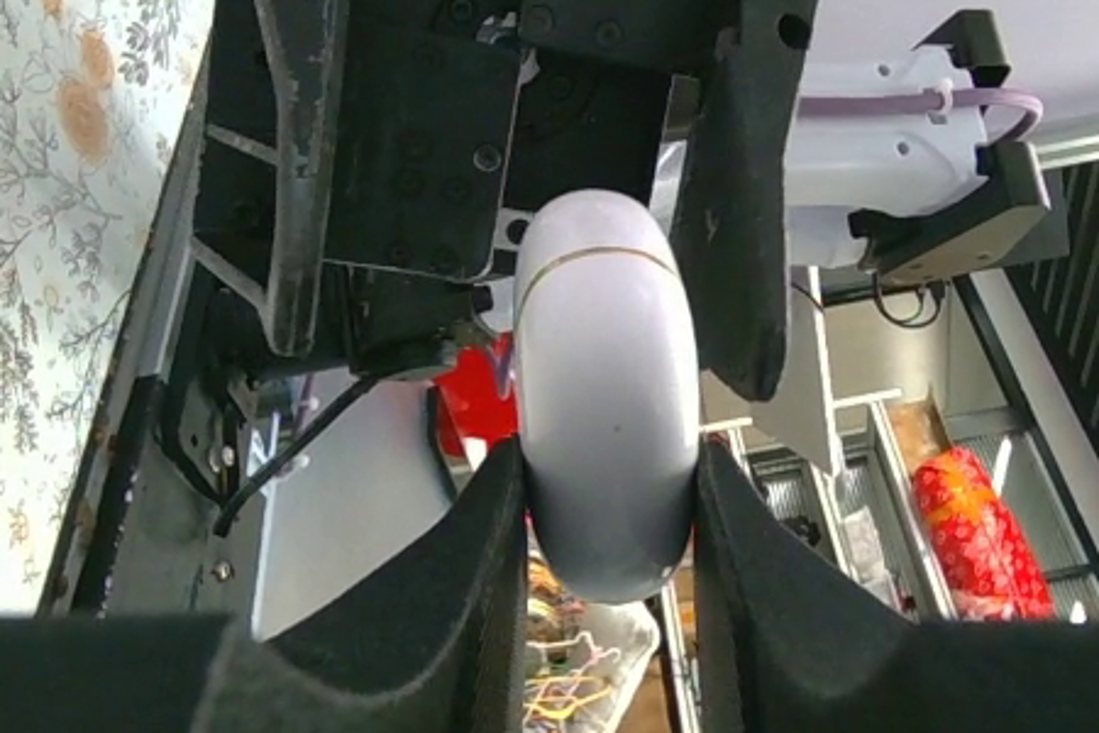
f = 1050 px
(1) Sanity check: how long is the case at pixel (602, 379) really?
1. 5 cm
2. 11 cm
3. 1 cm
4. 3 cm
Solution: 1. 5 cm
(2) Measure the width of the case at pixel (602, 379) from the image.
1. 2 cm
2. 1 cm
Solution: 1. 2 cm
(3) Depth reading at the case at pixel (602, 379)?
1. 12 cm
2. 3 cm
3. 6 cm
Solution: 1. 12 cm
